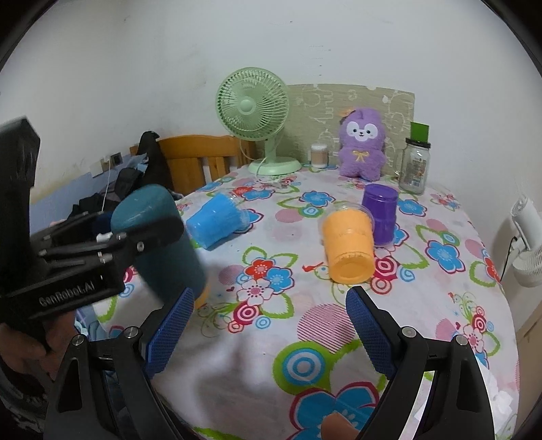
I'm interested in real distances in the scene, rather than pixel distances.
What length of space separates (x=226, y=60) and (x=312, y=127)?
0.445 metres

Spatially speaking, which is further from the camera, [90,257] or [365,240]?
[365,240]

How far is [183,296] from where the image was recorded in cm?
9.6

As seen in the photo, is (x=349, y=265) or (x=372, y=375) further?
(x=349, y=265)

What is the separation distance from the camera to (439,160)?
1.568ft

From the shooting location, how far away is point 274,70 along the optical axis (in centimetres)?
59.1

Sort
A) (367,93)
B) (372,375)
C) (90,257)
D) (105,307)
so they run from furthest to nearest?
(367,93) > (105,307) > (372,375) > (90,257)

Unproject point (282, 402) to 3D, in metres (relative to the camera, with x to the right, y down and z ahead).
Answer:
(0.010, 0.142, 0.118)

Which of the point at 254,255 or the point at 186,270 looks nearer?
the point at 186,270

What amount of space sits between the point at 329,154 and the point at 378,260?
1.613 ft

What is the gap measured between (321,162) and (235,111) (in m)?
0.310

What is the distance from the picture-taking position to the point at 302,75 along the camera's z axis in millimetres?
564

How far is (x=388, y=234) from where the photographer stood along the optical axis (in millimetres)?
268

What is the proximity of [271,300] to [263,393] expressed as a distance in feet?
0.343

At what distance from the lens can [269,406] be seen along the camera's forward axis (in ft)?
0.377

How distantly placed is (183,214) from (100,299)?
37.4 cm

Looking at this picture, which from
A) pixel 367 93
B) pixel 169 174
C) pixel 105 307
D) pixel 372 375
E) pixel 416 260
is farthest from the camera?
pixel 169 174

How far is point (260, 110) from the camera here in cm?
48.9

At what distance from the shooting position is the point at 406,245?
0.901 feet

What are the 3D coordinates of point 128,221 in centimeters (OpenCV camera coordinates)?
(-9.5, 0.0, 11.6)

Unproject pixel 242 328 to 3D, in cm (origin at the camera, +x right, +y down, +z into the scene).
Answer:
(-2.8, 10.7, 18.6)

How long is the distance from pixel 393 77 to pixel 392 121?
147 millimetres

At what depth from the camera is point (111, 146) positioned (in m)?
1.088
